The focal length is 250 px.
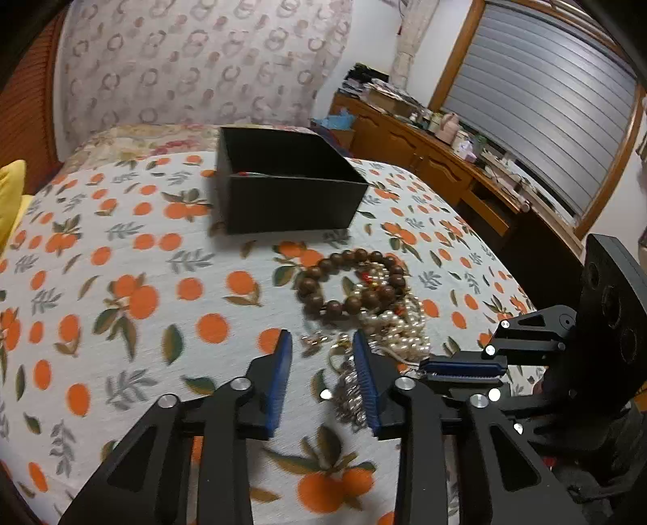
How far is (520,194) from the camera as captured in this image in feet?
3.818

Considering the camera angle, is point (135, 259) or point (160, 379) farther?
point (135, 259)

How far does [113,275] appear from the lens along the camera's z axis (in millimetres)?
138

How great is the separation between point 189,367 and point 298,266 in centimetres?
11.5

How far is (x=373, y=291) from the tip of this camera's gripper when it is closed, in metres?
0.064

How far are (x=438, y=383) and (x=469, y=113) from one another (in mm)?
2074

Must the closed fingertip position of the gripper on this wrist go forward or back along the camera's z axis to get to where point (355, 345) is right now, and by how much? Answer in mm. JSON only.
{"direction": "back", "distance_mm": 18}

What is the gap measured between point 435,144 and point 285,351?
1599 millimetres

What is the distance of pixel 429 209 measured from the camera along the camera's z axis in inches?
14.92

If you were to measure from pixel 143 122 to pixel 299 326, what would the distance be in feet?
6.947

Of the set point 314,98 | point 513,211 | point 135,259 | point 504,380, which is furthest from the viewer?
point 314,98

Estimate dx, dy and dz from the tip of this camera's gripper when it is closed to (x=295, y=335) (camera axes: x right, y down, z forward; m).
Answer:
(-0.018, 0.005, 0.030)

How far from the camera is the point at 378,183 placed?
0.376 m

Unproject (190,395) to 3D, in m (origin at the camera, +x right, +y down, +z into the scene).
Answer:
(-0.074, 0.067, 0.112)

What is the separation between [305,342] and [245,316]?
0.142ft

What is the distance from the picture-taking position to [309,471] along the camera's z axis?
0.104 metres

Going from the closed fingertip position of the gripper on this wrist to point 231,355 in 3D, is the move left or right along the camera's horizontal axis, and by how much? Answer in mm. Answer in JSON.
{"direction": "left", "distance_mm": 55}

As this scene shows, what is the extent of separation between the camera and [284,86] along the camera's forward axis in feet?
5.267

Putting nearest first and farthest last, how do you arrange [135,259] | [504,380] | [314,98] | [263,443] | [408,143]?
[263,443] < [135,259] < [504,380] < [408,143] < [314,98]

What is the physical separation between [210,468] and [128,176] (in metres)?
0.317

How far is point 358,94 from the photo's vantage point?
1714 millimetres

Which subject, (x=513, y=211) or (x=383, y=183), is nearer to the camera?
(x=383, y=183)

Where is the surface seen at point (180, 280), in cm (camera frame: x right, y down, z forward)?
(-10.2, 0.4, 15.8)

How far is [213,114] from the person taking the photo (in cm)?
154.4

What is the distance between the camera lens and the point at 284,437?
0.375 feet

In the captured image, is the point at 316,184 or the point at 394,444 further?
the point at 316,184

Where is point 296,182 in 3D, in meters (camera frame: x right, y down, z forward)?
(-0.021, -0.073, 0.186)
